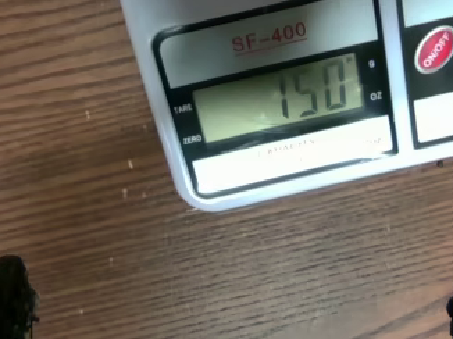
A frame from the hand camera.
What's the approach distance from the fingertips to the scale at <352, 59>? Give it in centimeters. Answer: Along where the gripper points, the separation between its tips and the scale at <352, 59> is 6.3cm.
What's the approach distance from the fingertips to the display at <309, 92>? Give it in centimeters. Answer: Along where the gripper points, the separation between its tips and the display at <309, 92> is 6.1cm.
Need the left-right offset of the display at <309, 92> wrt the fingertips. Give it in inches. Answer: The TCP must translate sideways to align with the display at <309, 92>, by 0.7in to the right.
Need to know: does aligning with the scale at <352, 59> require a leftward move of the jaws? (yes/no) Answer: No
